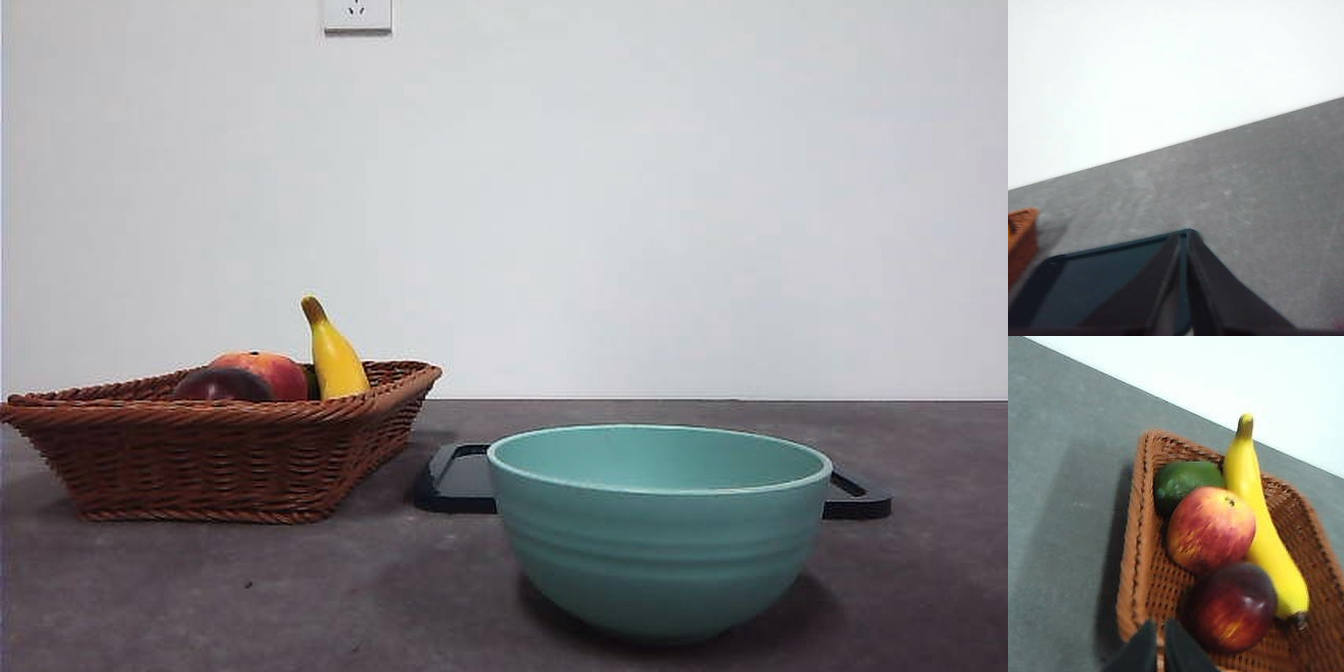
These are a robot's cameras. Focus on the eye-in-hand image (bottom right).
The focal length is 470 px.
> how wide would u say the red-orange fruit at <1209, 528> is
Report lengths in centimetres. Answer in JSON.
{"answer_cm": 7}
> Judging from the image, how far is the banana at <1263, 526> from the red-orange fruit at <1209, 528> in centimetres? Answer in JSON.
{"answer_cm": 9}
